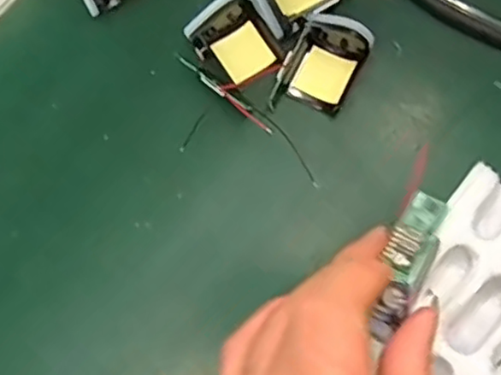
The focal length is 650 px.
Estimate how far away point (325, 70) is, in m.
0.31
